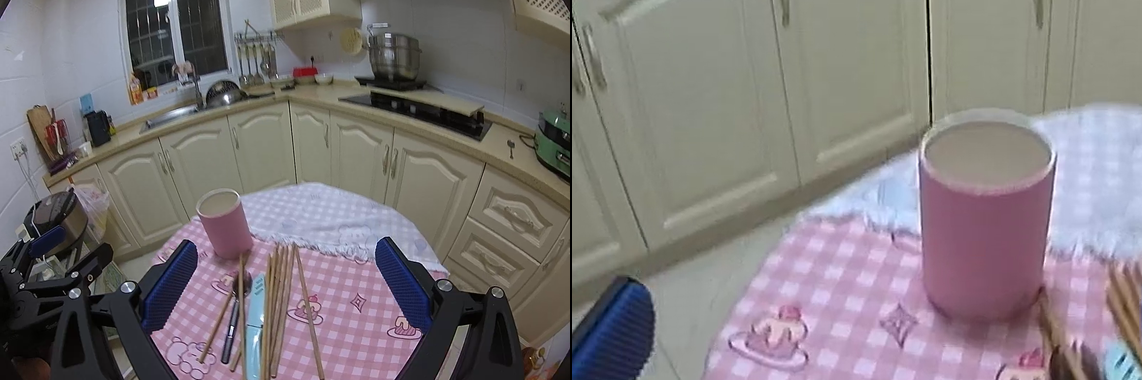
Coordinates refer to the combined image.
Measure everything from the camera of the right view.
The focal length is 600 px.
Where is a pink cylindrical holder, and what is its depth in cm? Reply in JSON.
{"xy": [985, 224], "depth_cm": 32.4}
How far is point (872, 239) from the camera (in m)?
0.440
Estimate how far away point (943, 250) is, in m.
0.349
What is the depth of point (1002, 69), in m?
1.412
